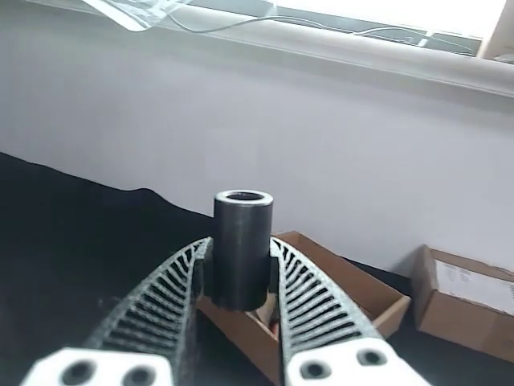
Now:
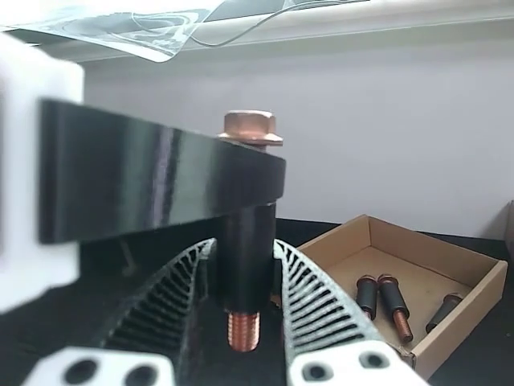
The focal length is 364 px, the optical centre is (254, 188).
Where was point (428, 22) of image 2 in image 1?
[393, 70]
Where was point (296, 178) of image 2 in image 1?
[241, 182]
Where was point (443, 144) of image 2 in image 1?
[379, 182]
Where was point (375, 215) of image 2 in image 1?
[305, 234]
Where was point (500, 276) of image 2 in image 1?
[402, 309]
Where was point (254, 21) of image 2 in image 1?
[237, 19]
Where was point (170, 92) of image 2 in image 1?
[133, 64]
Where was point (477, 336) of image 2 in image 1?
hidden
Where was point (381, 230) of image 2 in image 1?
[308, 247]
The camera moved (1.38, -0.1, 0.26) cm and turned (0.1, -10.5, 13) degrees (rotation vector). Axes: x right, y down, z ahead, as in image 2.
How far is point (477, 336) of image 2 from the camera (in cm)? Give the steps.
Same point in image 1: hidden, so can't triangulate
Depth ≈ 30.2 cm
